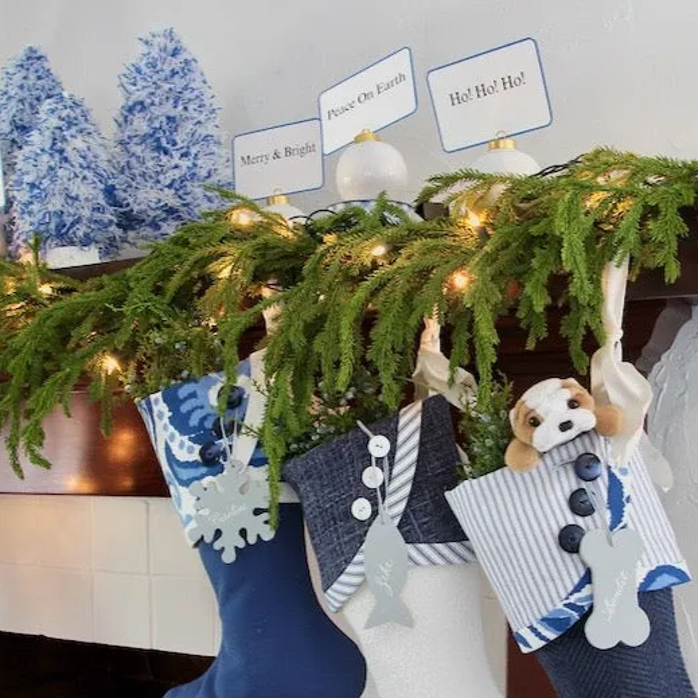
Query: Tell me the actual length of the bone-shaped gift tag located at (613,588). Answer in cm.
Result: 11.6 centimeters.
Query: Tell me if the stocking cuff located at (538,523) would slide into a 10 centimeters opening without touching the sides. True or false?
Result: False.
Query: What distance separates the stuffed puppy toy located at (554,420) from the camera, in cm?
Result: 156.4 centimeters.
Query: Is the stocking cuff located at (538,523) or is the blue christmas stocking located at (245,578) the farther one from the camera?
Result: The blue christmas stocking.
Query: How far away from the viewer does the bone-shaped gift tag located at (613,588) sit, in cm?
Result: 156.6 centimeters.
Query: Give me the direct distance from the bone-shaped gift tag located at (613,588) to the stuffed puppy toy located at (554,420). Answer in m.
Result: 0.180 meters.
